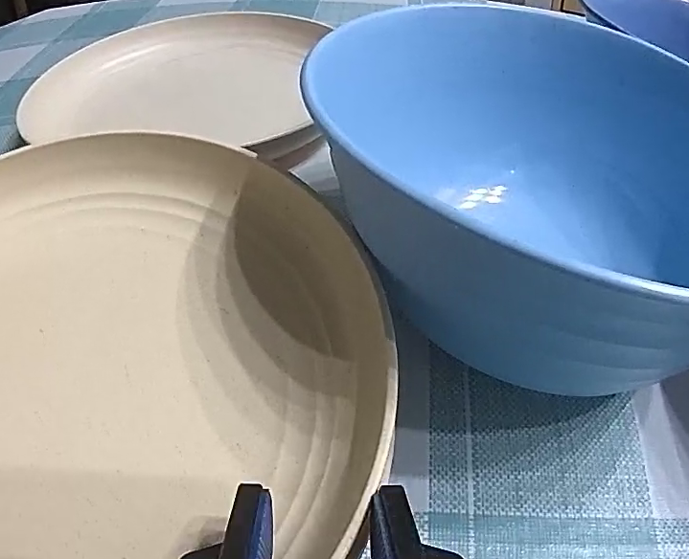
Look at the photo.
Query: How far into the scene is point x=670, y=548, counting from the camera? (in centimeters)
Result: 15.9 centimeters
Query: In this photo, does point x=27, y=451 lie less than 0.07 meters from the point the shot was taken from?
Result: nope
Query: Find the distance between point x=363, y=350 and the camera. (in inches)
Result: 6.3 inches
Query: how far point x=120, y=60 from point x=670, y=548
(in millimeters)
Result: 425 millimeters
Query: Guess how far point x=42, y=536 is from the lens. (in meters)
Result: 0.134 meters
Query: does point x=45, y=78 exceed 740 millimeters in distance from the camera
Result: nope
